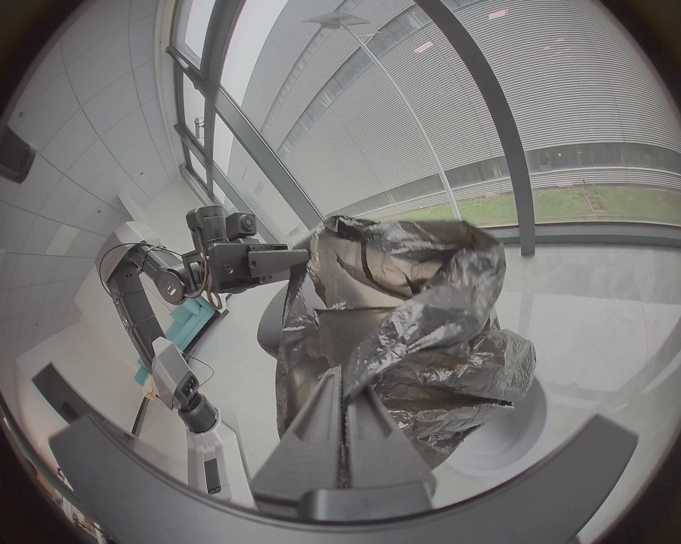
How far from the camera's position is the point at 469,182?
69.8 cm

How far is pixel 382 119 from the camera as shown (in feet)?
2.30

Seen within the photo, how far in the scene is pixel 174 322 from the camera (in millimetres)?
2742

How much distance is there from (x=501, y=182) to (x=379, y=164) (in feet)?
2.05

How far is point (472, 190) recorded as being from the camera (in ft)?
2.34

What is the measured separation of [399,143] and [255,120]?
116.2cm

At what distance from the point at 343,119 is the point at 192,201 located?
13.481 ft

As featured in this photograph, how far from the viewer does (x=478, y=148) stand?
21.98 inches

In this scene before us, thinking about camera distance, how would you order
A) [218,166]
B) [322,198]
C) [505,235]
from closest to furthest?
[505,235] < [322,198] < [218,166]

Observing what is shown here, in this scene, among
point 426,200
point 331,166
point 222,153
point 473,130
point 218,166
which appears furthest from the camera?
point 218,166

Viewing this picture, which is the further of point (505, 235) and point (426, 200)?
point (426, 200)

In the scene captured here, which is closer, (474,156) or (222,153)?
(474,156)

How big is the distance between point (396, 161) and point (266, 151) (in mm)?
1047

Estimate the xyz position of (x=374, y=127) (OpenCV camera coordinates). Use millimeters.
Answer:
(162, -727, 761)

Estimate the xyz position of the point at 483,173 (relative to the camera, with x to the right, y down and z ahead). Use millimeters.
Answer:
(627, -440, 622)

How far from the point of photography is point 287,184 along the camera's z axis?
1.40m

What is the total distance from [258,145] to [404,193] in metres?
1.19

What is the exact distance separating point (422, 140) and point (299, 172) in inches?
39.06

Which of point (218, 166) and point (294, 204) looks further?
point (218, 166)

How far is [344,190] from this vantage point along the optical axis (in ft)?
4.06

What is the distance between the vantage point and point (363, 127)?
791 mm

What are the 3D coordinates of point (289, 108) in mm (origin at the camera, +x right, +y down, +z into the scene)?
(-326, -1041, 894)

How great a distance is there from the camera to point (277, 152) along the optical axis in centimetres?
128.3
